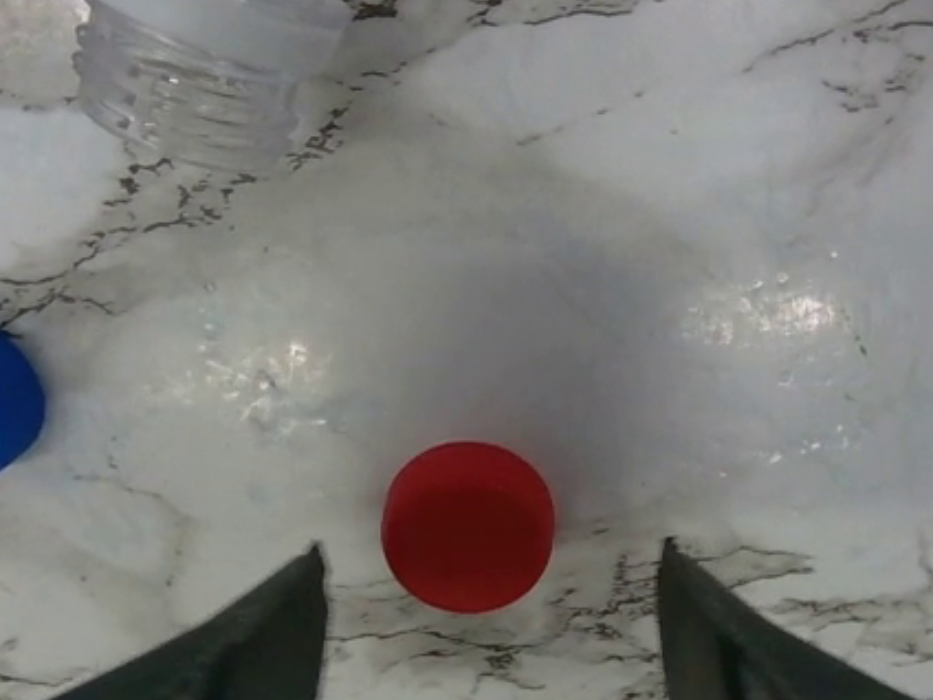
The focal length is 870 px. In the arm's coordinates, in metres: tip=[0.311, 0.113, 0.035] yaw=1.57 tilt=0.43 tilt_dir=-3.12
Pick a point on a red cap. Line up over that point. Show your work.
Red cap: pixel (469, 511)
Going straight down, the gripper lands at: (493, 551)
Offset right in the image ≈ -0.004 m
Offset up in the image ≈ 0.008 m
Image right, in the arm's axes = (cos(yaw), sin(yaw)) = (cos(1.57), sin(1.57)) = (0.001, 1.000)
Image up, in the arm's axes = (-sin(yaw), cos(yaw)) = (-1.000, 0.001)
Move = offset right × image right + offset up × image up = -0.004 × (0.001, 1.000) + 0.008 × (-1.000, 0.001) = (-0.008, -0.004) m
Goal = tip + move = (0.311, 0.113) + (-0.008, -0.004) = (0.303, 0.109) m
Length of the move = √((-0.008)² + (-0.004)²) = 0.009 m
Already lined up (within 0.02 m)? 0.009 < 0.02, so yes
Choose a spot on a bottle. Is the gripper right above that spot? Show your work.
Bottle: pixel (210, 20)
Going straight down, the gripper lands at: (493, 551)
Offset right in the image ≈ -0.027 m
Offset up in the image ≈ 0.085 m
Image right, in the arm's axes = (cos(yaw), sin(yaw)) = (cos(1.57), sin(1.57)) = (0.001, 1.000)
Image up, in the arm's axes = (-sin(yaw), cos(yaw)) = (-1.000, 0.001)
Move = offset right × image right + offset up × image up = -0.027 × (0.001, 1.000) + 0.085 × (-1.000, 0.001) = (-0.085, -0.027) m
Goal = tip + move = (0.311, 0.113) + (-0.085, -0.027) = (0.226, 0.086) m
Length of the move = √((-0.085)² + (-0.027)²) = 0.089 m
Lined up (within 0.02 m)? 0.089 ≥ 0.02, so no
